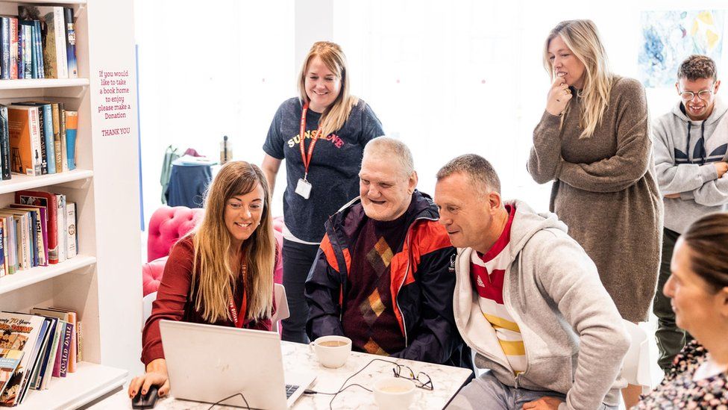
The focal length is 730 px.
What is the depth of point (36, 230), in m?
2.754
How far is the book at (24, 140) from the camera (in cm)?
267.0
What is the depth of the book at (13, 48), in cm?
258.0
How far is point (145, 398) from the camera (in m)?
1.897
